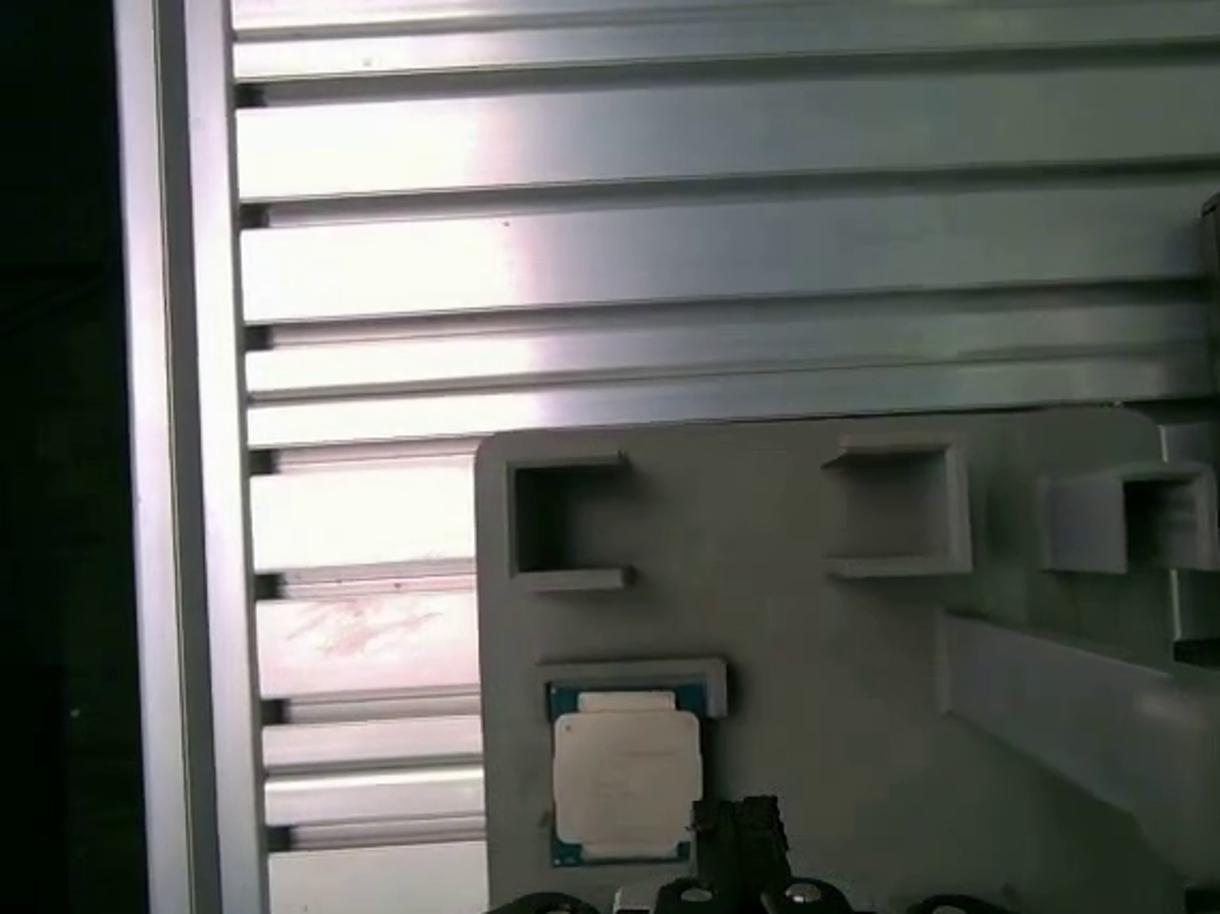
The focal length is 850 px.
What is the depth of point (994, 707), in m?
0.22
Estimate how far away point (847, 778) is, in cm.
26.4
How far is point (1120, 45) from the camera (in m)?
0.28
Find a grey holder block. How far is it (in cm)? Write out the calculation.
Location: (1103, 519)
Edges: (1043, 522), (1216, 515)
Size in pixels = sqrt((1216 - 1043)**2 + (522 - 515)**2) = 173 px
Real size ~ 4.7 cm
Distance from the camera = focal length * real size / size in pixels = 850 * 4.7 / 173 = 23.1 cm
